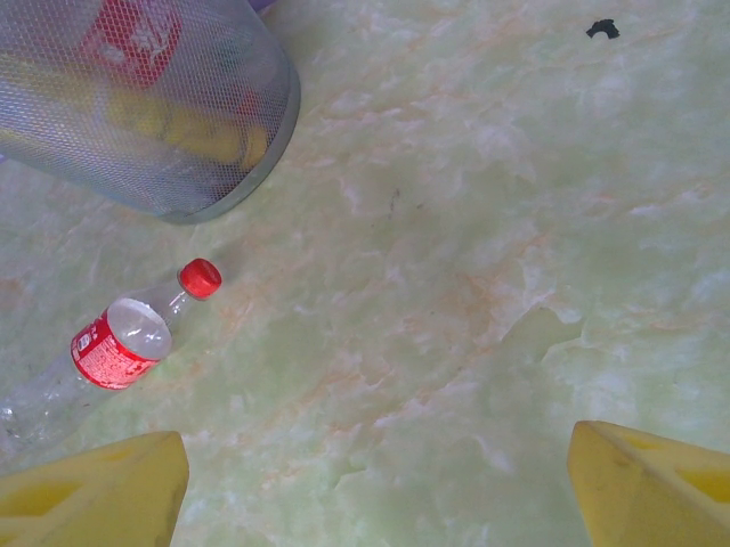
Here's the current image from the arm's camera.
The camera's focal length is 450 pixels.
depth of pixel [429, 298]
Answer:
303 mm
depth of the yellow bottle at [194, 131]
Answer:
336 mm
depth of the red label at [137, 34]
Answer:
272 mm
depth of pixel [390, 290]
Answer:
318 mm
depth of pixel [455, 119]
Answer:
338 mm
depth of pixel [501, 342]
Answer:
274 mm
